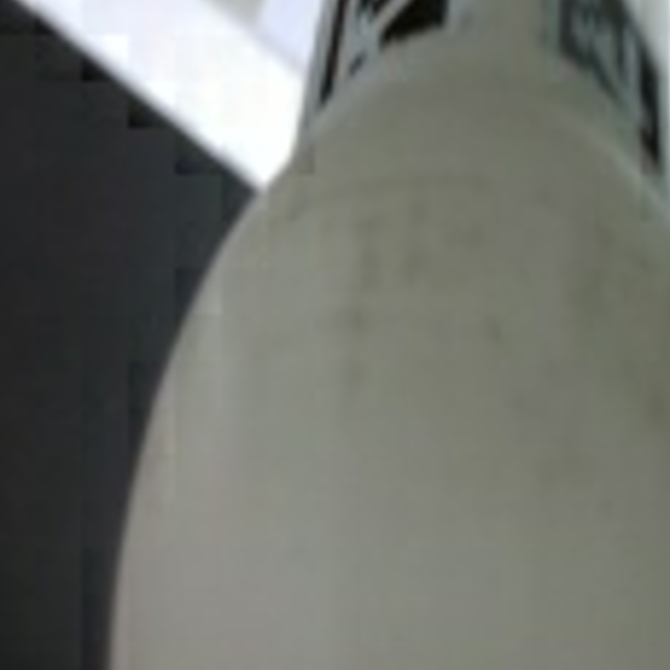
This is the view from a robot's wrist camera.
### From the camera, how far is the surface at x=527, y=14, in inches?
About 3.6 in from the camera.

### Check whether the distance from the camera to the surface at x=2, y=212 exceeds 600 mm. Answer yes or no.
No

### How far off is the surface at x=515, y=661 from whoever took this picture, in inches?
Roughly 2.5 in from the viewpoint.

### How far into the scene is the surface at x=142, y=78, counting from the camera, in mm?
Maybe 192 mm.

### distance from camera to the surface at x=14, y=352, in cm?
27.8 cm from the camera.

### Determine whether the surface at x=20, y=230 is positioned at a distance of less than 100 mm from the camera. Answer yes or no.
No

